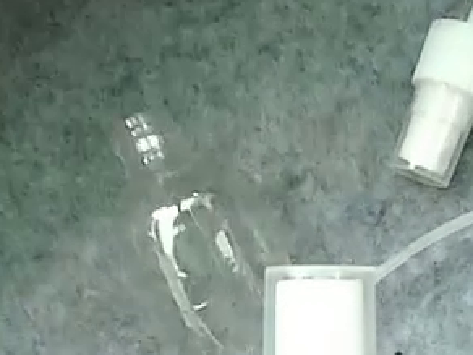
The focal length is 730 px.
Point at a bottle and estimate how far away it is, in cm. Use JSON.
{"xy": [204, 247], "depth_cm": 22.9}
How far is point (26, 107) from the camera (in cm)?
24.2
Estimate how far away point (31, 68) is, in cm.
24.2
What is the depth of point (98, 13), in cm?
23.9
